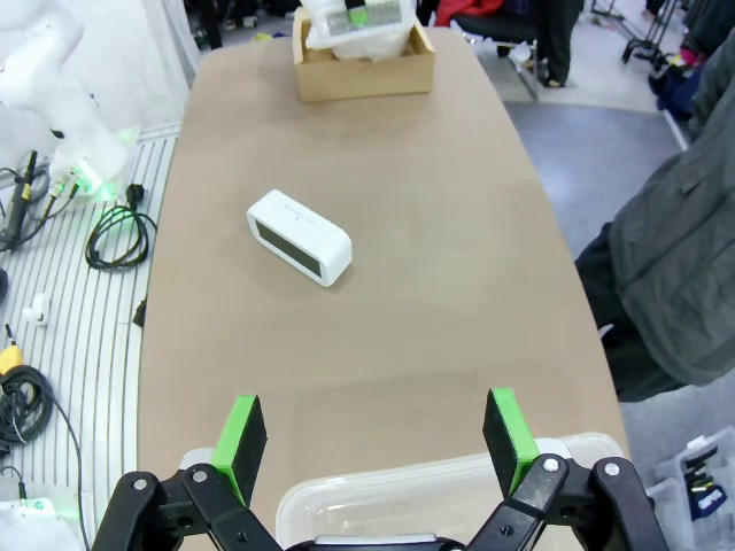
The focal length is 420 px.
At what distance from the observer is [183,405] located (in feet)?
1.501

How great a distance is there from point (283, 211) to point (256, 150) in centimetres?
21.5

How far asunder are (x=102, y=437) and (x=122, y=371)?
0.119 meters

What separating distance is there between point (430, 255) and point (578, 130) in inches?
77.81

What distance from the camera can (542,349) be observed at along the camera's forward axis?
48.9 centimetres

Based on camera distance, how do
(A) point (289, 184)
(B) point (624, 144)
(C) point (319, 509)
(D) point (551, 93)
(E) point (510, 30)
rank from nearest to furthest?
(C) point (319, 509), (A) point (289, 184), (E) point (510, 30), (B) point (624, 144), (D) point (551, 93)

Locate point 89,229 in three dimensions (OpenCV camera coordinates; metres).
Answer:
(-0.592, -0.117, 0.747)

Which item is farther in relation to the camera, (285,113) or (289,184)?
(285,113)

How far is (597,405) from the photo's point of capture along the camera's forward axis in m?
0.452

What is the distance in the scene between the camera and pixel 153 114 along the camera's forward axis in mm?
1791

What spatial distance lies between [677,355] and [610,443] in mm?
376

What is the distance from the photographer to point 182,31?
176.5 centimetres

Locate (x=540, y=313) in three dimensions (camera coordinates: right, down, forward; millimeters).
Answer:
(223, 39, 513)

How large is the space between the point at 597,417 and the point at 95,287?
0.850 metres

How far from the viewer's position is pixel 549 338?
0.496 metres

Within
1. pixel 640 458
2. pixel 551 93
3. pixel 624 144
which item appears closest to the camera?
pixel 640 458

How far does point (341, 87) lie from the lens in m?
0.685

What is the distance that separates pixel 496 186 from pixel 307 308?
0.340 m

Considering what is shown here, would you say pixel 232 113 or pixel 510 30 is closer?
pixel 232 113

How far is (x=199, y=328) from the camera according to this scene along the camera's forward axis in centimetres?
50.5

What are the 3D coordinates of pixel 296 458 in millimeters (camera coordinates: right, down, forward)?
(-79, 193, 432)

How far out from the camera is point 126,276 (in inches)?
27.33
